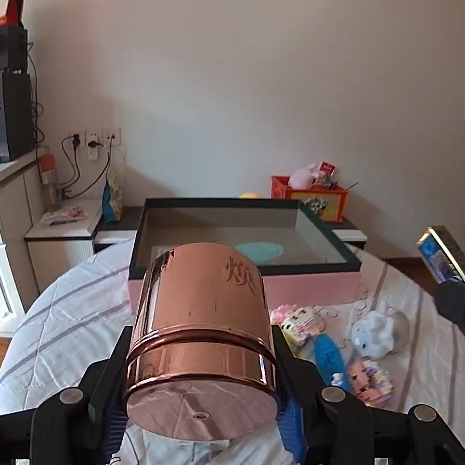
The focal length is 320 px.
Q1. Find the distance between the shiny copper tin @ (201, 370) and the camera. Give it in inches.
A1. 2.7 inches

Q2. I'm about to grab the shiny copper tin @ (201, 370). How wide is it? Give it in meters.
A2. 0.038 meters

